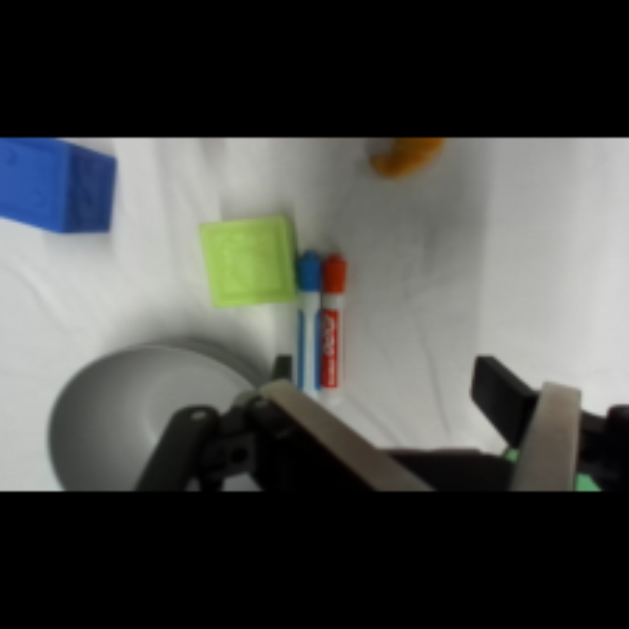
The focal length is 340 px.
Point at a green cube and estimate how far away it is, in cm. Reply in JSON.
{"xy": [251, 262], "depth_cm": 21.7}
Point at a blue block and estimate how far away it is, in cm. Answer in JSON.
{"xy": [49, 183], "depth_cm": 21.1}
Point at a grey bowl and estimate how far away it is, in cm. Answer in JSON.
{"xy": [105, 428], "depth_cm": 27.7}
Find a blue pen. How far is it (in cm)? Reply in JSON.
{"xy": [310, 270], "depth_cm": 24.9}
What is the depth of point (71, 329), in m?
0.284
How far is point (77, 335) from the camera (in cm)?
28.6
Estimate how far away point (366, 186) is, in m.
0.249
